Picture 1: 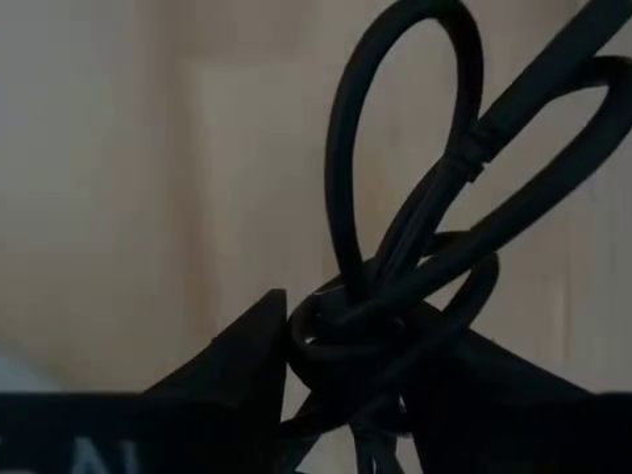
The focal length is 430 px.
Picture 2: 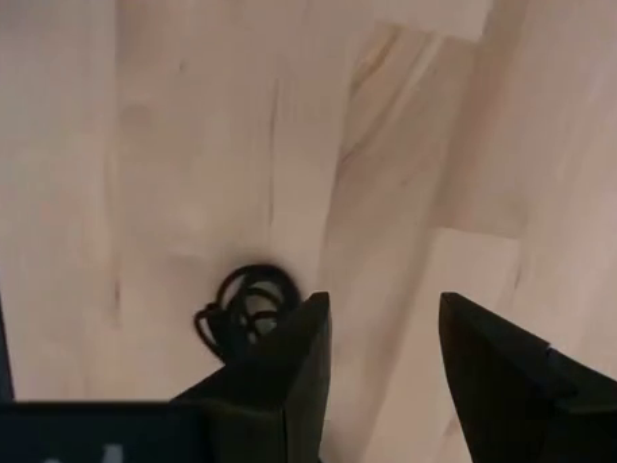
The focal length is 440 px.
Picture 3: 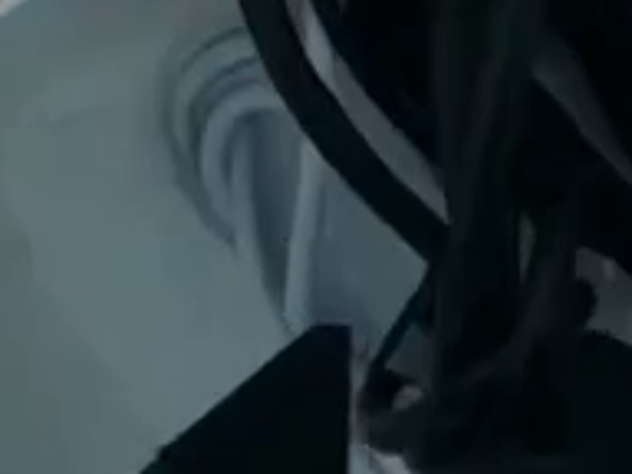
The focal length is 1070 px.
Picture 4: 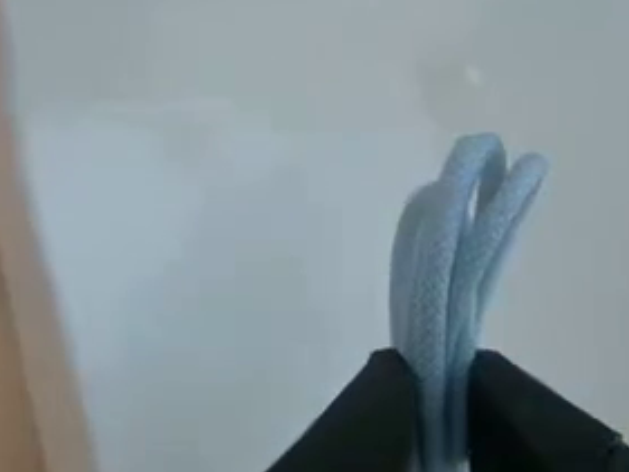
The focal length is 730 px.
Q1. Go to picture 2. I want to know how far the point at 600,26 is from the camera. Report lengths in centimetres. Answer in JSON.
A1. {"estimate_cm": 16.0}

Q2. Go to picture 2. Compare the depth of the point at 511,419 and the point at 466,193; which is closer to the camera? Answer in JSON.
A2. {"estimate": "point at 511,419"}

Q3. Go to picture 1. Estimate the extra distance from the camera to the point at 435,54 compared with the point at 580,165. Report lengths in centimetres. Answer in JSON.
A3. {"estimate_cm": 11.1}

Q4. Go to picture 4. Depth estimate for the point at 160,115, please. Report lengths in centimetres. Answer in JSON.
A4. {"estimate_cm": 17.5}

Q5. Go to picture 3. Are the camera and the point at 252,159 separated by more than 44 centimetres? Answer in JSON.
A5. {"estimate": false}

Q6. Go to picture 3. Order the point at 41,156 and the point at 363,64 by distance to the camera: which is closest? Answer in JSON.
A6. {"estimate": "point at 363,64"}

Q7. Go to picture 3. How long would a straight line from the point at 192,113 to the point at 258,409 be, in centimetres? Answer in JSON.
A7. {"estimate_cm": 10.7}

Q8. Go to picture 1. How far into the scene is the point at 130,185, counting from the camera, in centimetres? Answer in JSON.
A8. {"estimate_cm": 18.3}

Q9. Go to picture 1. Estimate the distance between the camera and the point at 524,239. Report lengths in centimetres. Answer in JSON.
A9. {"estimate_cm": 19.7}

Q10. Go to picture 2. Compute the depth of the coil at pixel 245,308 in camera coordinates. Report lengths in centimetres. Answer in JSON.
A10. {"estimate_cm": 20.9}

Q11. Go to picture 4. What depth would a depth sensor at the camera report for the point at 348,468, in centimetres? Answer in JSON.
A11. {"estimate_cm": 6.8}

